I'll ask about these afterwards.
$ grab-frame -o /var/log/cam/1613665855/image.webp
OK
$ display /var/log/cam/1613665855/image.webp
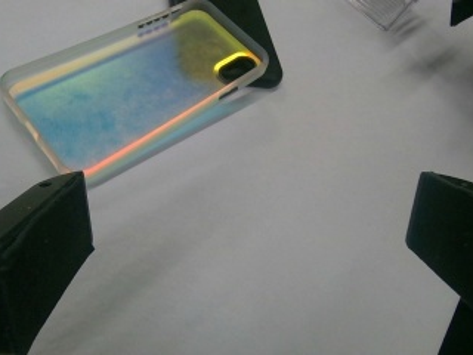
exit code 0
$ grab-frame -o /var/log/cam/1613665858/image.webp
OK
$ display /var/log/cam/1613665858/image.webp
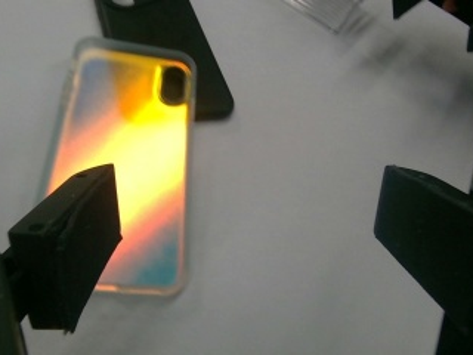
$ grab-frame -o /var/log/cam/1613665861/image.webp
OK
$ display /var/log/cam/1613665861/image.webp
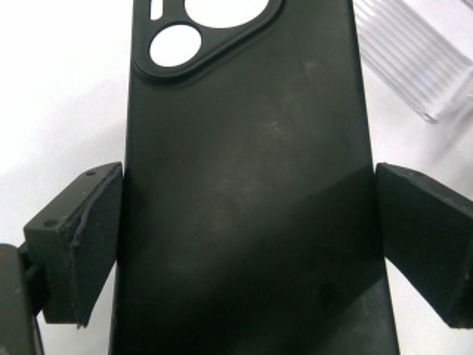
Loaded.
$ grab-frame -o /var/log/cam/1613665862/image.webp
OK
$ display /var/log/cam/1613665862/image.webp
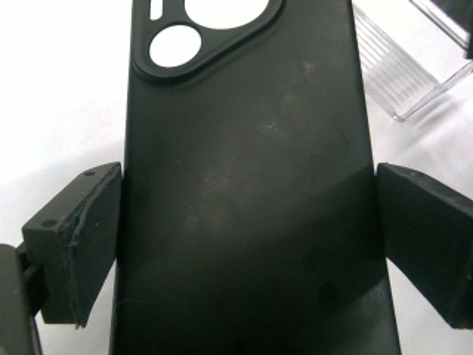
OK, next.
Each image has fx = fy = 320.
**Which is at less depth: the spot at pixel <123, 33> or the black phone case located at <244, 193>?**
black phone case located at <244, 193>

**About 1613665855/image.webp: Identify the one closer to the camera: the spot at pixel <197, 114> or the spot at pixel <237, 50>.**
spot at pixel <197, 114>

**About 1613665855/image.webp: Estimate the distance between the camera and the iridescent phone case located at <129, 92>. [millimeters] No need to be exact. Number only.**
191

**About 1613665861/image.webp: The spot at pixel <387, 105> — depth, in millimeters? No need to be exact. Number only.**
250

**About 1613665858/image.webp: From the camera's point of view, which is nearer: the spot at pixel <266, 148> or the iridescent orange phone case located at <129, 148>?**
iridescent orange phone case located at <129, 148>

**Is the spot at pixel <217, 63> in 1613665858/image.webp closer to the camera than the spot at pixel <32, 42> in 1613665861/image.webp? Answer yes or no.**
No

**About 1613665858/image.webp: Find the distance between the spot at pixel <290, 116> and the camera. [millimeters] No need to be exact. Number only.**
250

